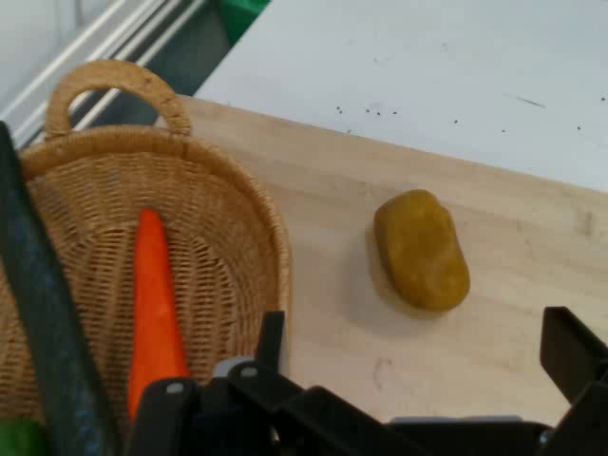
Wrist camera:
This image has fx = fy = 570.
the surface at (399, 196) depth value = 43.2 cm
the surface at (449, 261) depth value = 39.5 cm
the surface at (377, 414) depth value = 39.4 cm
